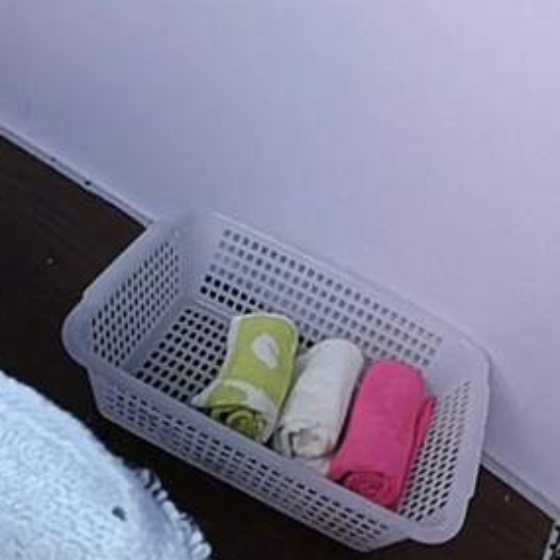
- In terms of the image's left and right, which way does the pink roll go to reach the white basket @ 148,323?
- left
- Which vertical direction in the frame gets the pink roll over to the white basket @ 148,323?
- up
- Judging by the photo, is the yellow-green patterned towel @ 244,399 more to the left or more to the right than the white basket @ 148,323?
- right
